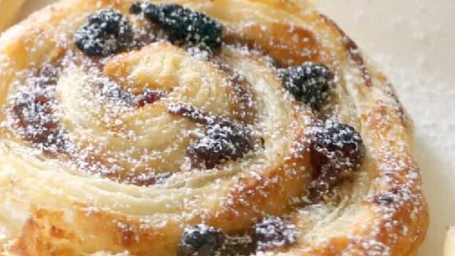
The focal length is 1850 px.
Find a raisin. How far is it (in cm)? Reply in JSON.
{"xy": [181, 23], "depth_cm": 32.5}
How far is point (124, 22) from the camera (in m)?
0.326
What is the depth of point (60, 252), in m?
0.295
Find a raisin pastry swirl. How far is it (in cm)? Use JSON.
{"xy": [190, 177], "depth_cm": 30.2}
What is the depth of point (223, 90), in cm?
31.3
